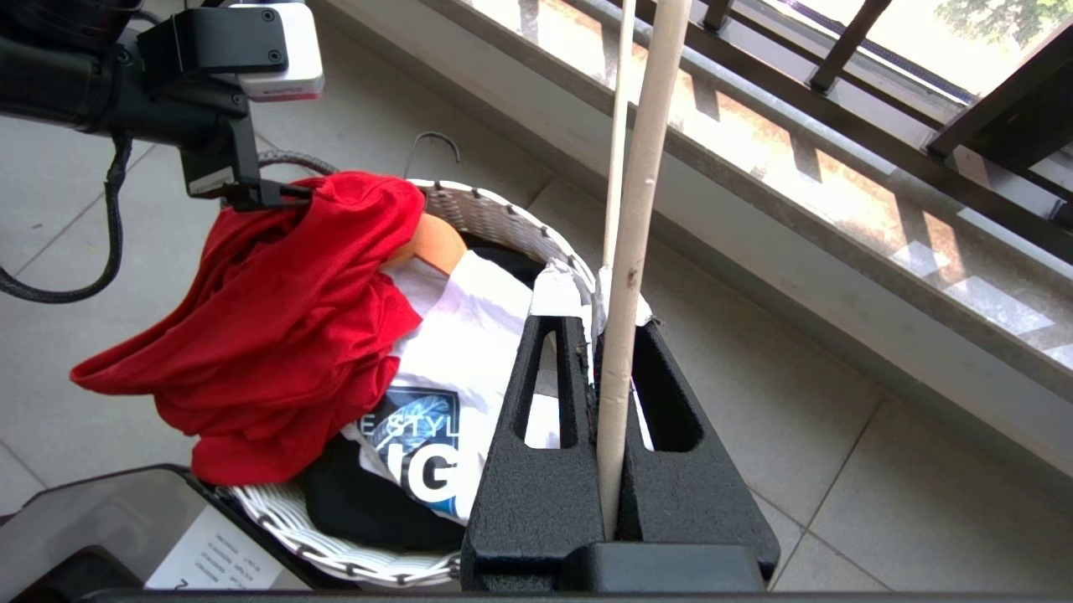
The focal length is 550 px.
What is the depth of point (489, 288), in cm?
47.8
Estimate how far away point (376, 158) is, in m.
0.918
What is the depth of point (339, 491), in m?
0.464
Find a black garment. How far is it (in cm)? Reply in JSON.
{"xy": [363, 512], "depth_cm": 45.9}
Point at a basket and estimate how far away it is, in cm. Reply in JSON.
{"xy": [474, 210], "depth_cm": 53.8}
